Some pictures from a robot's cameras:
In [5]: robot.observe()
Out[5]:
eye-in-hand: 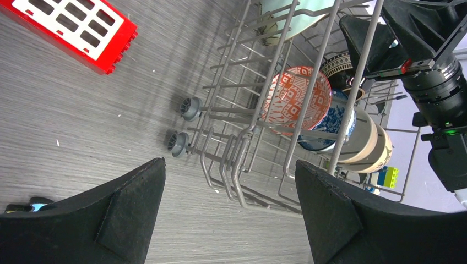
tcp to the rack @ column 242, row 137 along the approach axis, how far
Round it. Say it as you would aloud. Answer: six centimetres
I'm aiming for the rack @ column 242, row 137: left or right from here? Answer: right
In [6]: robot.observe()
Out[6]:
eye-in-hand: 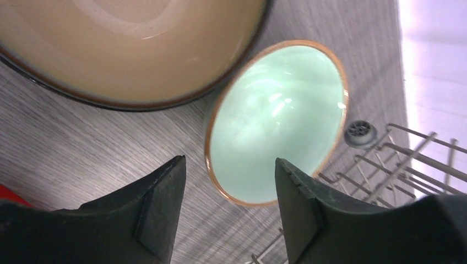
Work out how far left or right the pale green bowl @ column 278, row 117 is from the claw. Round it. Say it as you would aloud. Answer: four centimetres to the right
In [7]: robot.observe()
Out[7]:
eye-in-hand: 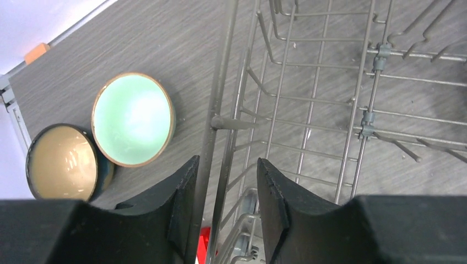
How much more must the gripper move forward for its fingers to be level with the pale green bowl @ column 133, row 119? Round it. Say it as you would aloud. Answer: fourteen centimetres
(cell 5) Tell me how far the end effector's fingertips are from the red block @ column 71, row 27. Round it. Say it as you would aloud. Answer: twenty-one centimetres
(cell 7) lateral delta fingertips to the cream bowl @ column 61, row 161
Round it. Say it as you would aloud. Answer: twenty-five centimetres to the left
